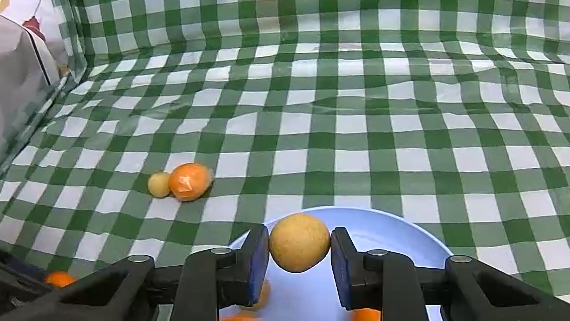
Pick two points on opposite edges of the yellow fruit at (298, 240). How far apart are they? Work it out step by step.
Physical span ≈ 2.2 cm
Edge pixels: (284, 217), (314, 266)
Span in the image = √((314 − 284)² + (266 − 217)²) = 57 px
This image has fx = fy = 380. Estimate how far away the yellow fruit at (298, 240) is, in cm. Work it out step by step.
Distance from the camera = focal length × physical span / span in the image = 380 × 2.2 / 57 = 14.7 cm
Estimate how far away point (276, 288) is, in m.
0.27
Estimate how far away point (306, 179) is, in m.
0.36
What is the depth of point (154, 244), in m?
0.32
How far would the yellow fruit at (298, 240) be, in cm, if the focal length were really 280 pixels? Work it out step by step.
Distance from the camera = focal length × physical span / span in the image = 280 × 2.2 / 57 = 10.8 cm
